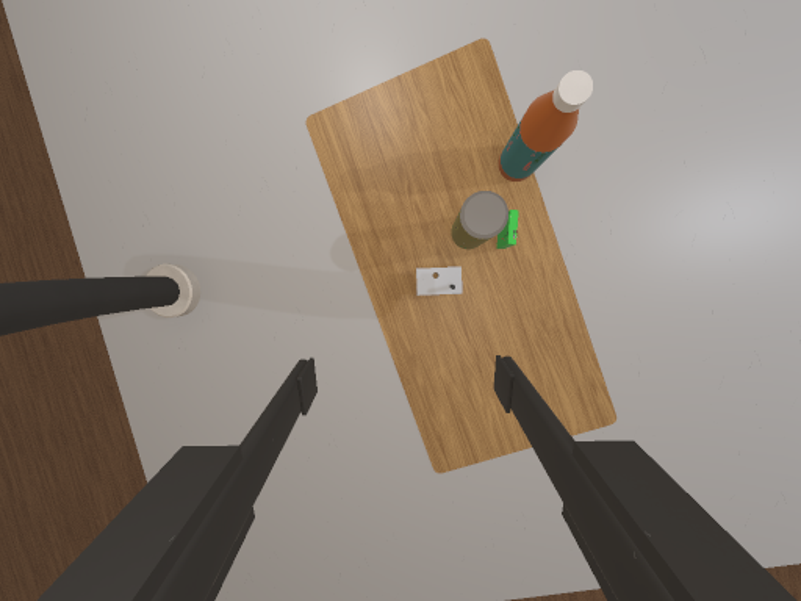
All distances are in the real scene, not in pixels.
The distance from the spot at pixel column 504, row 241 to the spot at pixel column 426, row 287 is 0.126 metres.
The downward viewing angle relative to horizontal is 83 deg.
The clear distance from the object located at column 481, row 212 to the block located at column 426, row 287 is 0.029 metres.
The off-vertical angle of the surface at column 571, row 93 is 89 deg.
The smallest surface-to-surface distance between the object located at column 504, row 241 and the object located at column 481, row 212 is 0.018 metres.
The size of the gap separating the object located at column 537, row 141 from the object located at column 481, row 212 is 0.070 metres.
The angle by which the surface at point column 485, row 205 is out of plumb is 90 deg.
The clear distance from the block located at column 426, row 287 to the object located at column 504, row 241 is 0.064 metres.
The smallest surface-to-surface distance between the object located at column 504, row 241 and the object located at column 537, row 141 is 0.057 metres.
